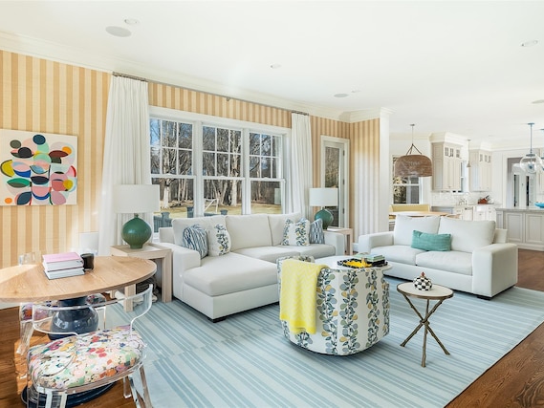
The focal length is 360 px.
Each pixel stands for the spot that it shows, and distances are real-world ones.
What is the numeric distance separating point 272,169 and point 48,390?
4970 mm

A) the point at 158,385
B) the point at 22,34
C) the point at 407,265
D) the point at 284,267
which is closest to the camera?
the point at 158,385

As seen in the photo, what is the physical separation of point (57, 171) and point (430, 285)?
3915mm

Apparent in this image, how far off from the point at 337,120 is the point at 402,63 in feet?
9.14

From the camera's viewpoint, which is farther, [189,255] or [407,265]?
[407,265]

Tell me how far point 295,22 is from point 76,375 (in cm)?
312

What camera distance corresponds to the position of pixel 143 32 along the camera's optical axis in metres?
3.50

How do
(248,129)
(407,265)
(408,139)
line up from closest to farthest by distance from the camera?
(407,265)
(248,129)
(408,139)

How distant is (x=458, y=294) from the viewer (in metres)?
4.26

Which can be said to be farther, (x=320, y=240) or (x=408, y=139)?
(x=408, y=139)

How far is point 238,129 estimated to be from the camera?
5.67 m

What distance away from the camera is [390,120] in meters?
7.76

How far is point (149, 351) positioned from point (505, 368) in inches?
103

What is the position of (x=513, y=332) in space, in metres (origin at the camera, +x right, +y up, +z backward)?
(2.13, -1.13, -3.14)

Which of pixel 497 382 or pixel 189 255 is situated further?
pixel 189 255

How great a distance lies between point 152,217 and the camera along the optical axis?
4.62 metres

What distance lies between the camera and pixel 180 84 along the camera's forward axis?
484cm

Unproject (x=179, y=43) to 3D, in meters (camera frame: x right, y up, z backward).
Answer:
(-0.97, 1.68, -3.75)

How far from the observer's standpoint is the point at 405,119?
7665 millimetres

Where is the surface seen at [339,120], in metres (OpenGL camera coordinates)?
(1.34, 1.64, -7.08)

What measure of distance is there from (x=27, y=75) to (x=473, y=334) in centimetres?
504

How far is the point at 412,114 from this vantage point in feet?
23.3

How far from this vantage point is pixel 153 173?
4.81 m
